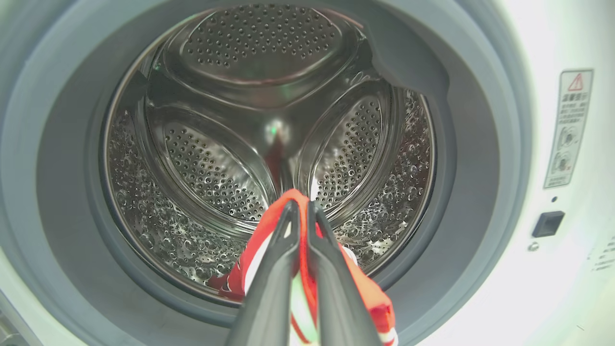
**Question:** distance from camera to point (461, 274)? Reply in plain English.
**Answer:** From the viewpoint of this photo, point (461, 274) is 17.3 centimetres away.

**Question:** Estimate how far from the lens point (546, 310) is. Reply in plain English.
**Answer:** From the lens, point (546, 310) is about 19.3 centimetres away.

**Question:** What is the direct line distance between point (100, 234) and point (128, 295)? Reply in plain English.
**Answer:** The straight-line distance between point (100, 234) and point (128, 295) is 5.6 centimetres.

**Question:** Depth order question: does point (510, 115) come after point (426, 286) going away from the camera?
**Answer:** no

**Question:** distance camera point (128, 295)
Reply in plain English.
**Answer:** Point (128, 295) appears at a camera distance of 18.4 centimetres.

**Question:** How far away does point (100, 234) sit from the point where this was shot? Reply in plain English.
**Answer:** Point (100, 234) lies at roughly 18.9 centimetres from the camera.

